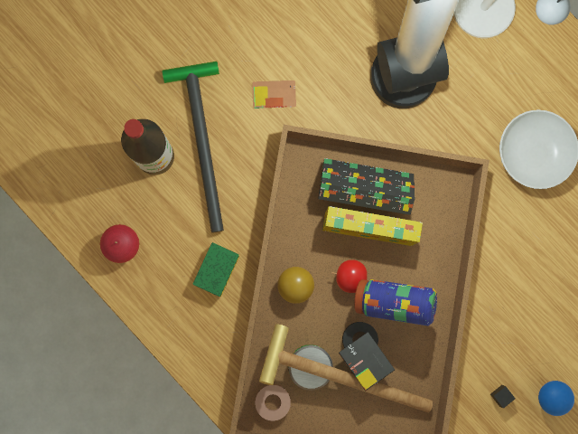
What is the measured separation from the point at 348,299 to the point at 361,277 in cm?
7.6

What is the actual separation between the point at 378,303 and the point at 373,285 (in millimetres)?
37

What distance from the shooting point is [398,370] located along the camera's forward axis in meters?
1.796

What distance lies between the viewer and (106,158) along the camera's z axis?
71.76 inches

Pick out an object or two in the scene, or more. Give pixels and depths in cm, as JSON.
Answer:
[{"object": "jar", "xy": [396, 301], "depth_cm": 168.1}, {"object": "box", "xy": [367, 186], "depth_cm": 174.6}]

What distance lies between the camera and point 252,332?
5.659 feet

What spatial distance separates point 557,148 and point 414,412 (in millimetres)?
594

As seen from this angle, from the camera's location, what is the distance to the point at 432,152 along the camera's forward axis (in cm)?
176.3

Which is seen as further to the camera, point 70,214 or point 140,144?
point 70,214

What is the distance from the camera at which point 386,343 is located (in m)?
1.801

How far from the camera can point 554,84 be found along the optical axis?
1.857 metres

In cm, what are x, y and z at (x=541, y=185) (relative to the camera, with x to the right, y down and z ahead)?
(49.4, -6.1, 180.6)

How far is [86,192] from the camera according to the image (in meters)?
1.816

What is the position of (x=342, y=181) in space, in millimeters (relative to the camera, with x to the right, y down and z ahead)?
(102, -68, 1749)

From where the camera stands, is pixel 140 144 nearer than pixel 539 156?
Yes

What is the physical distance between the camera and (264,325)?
1798 millimetres

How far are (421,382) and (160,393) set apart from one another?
1036 millimetres
